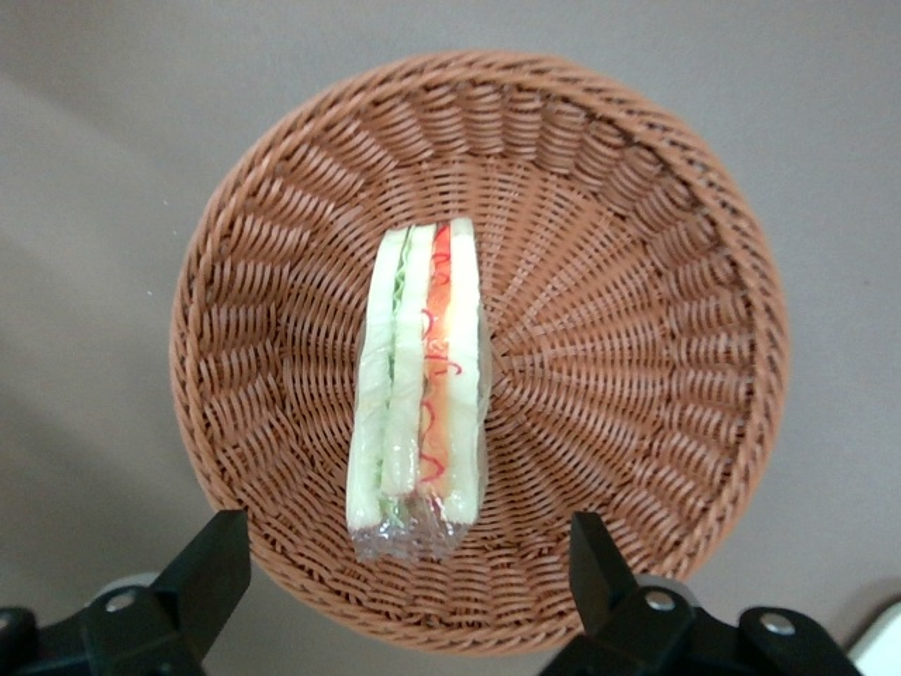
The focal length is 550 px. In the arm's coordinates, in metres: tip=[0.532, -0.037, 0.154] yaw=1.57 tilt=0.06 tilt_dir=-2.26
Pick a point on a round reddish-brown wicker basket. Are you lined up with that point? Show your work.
Round reddish-brown wicker basket: pixel (629, 285)
Spot straight below the gripper: (423, 484)
Offset right in the image ≈ 0.099 m
Offset up in the image ≈ 0.067 m
Image right, in the arm's axes = (cos(yaw), sin(yaw)) = (cos(1.57), sin(1.57)) = (0.001, 1.000)
Image up, in the arm's axes = (-sin(yaw), cos(yaw)) = (-1.000, 0.001)
Move = offset right × image right + offset up × image up = 0.099 × (0.001, 1.000) + 0.067 × (-1.000, 0.001) = (-0.067, 0.099) m
Target = tip + move = (0.532, -0.037) + (-0.067, 0.099) = (0.465, 0.062) m
Distance to move = √((-0.067)² + 0.099²) = 0.120 m
Lined up (within 0.02 m)? 0.120 ≥ 0.02, so no
